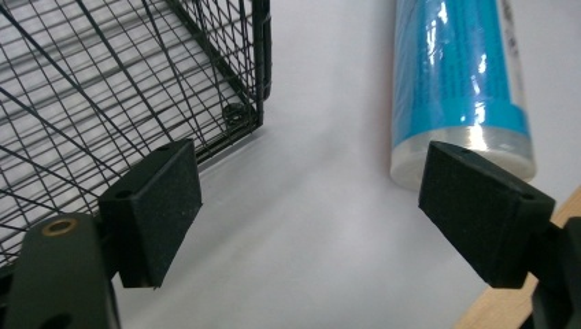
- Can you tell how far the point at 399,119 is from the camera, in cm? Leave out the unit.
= 14.9
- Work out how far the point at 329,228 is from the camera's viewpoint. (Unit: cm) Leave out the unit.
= 15.9
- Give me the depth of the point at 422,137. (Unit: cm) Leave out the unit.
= 13.1
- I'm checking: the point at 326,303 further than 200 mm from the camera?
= no
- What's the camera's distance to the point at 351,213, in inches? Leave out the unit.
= 6.4
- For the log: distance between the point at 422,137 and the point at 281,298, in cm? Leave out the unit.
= 10.0
